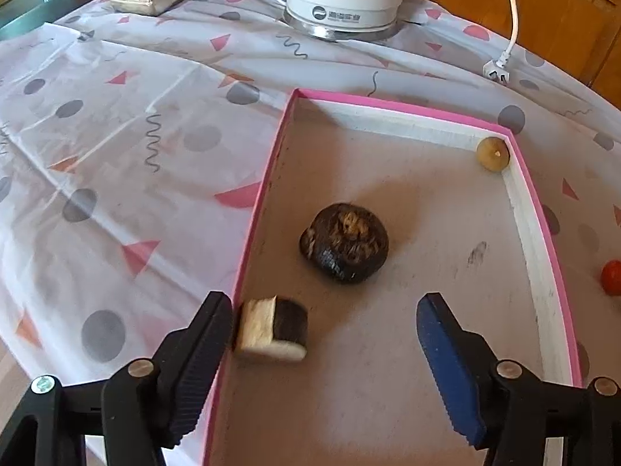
Query: A vertical partition drawn in the image halfway between the small tan fruit at x=493, y=153 and the dark round fruit at x=344, y=242 splits the picture in two. Which part holds the small tan fruit at x=493, y=153: left or right?
a. left
b. right
Result: b
Query: If the arm slides the small tan fruit at x=493, y=153 to the left in the image, does that move it away from or toward the dark round fruit at x=344, y=242?
a. away from
b. toward
Result: b
